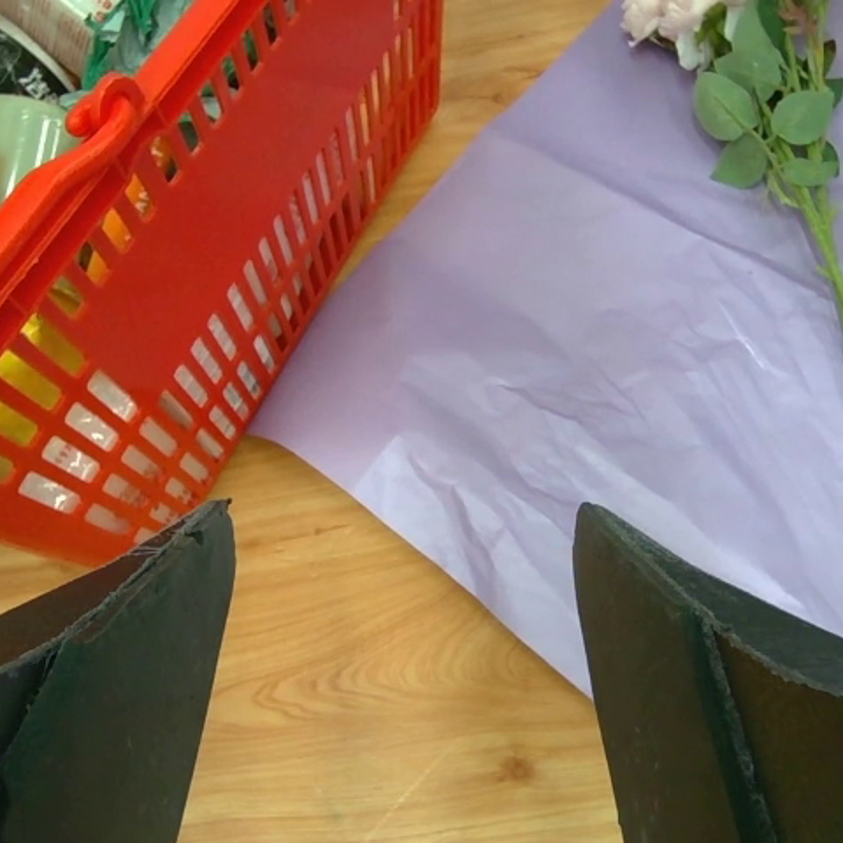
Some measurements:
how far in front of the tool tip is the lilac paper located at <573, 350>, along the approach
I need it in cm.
Around 23.2 centimetres.
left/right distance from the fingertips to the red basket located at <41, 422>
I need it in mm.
Left by 129 millimetres.
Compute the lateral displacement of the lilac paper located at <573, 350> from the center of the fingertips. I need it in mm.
Right by 96 millimetres.
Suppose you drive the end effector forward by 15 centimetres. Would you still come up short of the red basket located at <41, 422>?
No.
